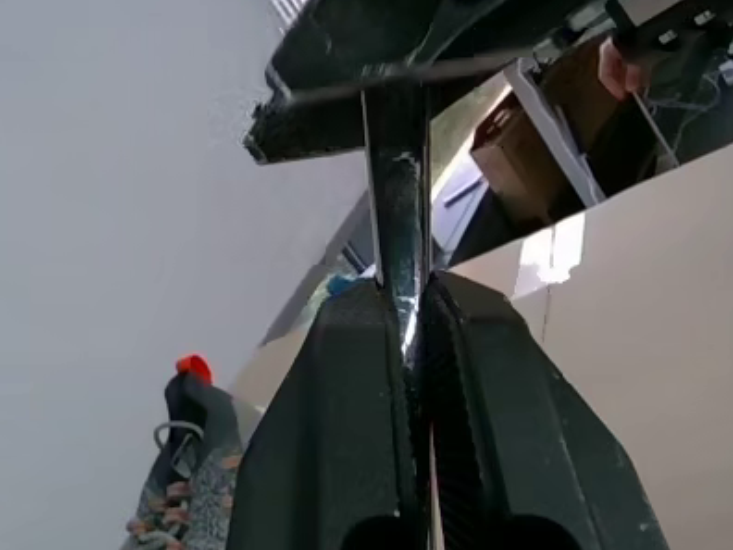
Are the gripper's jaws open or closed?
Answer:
They are nearly closed, pressed around a dark, shiny object.
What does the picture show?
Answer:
It shows a close view of black gripper jaws holding a dark, shiny object, with a grey laced shoe off to the left.
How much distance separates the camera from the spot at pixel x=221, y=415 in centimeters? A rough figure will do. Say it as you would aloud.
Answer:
fifty-two centimetres
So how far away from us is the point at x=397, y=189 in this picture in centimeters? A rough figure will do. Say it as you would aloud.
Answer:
ten centimetres
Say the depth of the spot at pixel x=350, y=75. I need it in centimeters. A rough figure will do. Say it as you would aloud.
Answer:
ten centimetres
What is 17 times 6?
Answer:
17 times 6 is 102.
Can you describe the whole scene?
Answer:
Two black gripper jaws fill the lower middle of the view, with a dark, glossy upright piece between them leading to a wider black part at the top. A grey shoe with laces and a red-orange loop is at the lower left, against a plain grey surface. On the right is a beige surface with a bright reflection, and beyond it are a brown box, some clutter and part of a hand.
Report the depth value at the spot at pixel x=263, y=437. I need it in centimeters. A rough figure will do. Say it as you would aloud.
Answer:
seven centimetres
